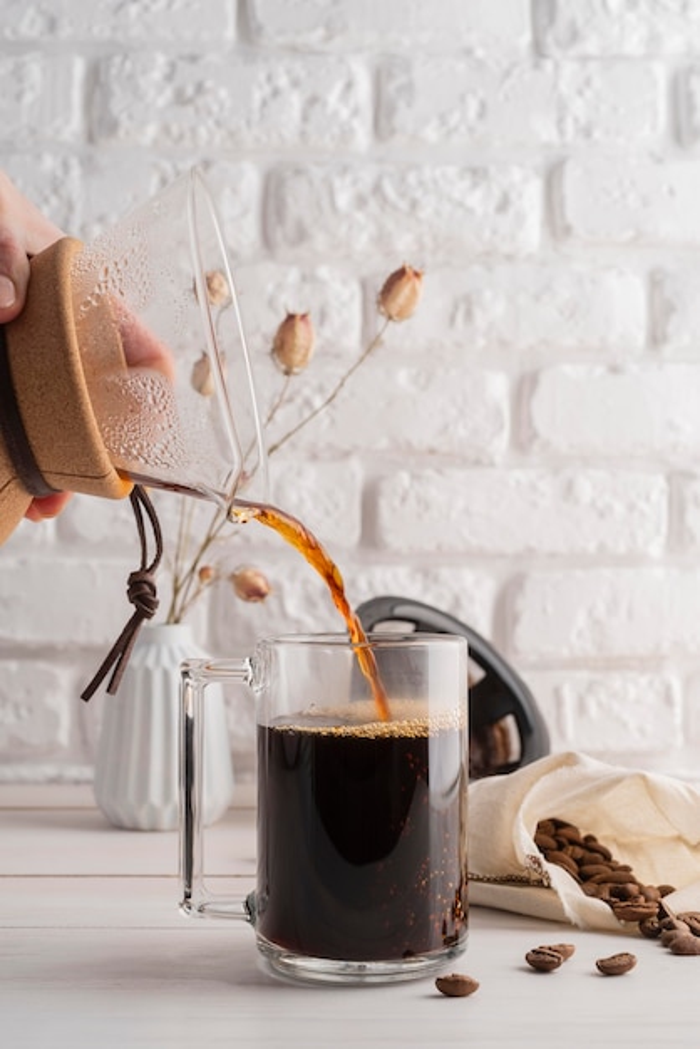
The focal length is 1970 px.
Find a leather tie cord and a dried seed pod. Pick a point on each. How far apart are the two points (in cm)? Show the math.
Leather tie cord: pixel (134, 595), depth ≈ 78.5 cm
Dried seed pod: pixel (293, 344), depth ≈ 99.2 cm
Gap across the image ≈ 13.2 cm
Depth gap = 99.2 - 78.5 = 20.7 cm
Straight-line distance = sqrt(gap across the image^2 + depth gap^2) = sqrt(13.2^2 + 20.7^2) = 24.6 cm
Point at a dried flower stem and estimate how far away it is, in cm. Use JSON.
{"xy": [196, 565], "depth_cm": 108.6}
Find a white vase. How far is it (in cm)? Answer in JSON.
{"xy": [156, 738], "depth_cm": 99.9}
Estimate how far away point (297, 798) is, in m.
0.723
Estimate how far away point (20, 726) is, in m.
1.126
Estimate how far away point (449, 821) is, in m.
0.733
